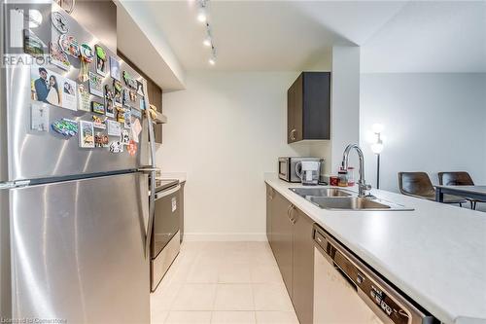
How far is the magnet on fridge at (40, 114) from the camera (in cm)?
60.3
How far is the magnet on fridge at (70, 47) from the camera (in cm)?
71.8
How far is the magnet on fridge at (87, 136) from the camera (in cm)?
78.3
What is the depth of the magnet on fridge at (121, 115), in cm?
100.7
